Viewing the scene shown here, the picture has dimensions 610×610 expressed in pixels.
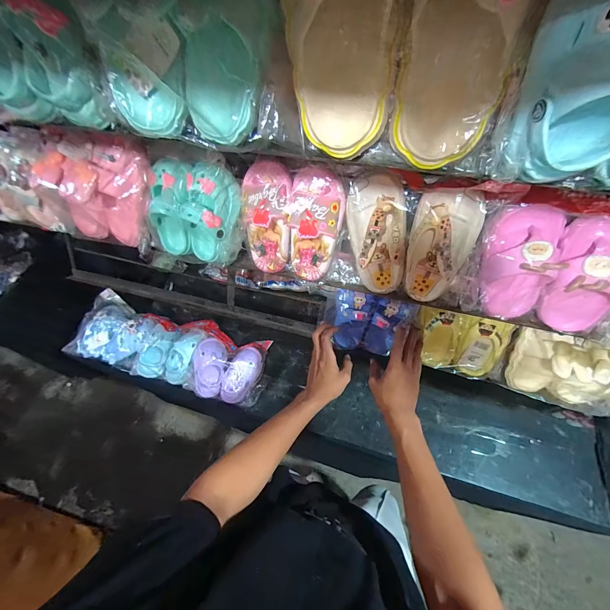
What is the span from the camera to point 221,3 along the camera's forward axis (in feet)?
0.73

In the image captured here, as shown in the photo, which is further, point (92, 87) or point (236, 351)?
point (236, 351)

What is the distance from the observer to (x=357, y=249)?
450 mm

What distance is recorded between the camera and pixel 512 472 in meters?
0.68

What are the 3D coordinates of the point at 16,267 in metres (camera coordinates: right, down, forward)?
(-1.128, -0.147, 1.091)

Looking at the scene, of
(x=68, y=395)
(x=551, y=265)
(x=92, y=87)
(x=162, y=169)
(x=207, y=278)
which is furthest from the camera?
(x=68, y=395)

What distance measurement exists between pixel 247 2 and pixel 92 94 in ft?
0.63

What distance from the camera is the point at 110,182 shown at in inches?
18.36

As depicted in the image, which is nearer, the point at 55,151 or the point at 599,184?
the point at 599,184

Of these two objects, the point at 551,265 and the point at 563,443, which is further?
the point at 563,443

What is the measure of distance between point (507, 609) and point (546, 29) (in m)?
1.67

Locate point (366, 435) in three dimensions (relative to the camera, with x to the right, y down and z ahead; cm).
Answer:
(16.2, 34.3, 73.4)

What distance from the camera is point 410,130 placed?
25.4cm

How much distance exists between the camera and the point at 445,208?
0.38 meters

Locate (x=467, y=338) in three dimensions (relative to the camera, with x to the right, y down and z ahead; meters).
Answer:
(0.348, 0.072, 0.597)

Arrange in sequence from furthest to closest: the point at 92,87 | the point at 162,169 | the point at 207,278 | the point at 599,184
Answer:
the point at 207,278
the point at 162,169
the point at 92,87
the point at 599,184

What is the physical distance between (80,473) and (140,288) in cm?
121.8

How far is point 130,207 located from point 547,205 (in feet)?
2.10

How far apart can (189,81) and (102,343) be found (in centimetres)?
85.5

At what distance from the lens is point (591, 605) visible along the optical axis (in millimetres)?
1028

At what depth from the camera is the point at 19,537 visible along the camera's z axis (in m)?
0.93

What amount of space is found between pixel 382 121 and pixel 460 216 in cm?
19.5

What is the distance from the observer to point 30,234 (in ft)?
3.79
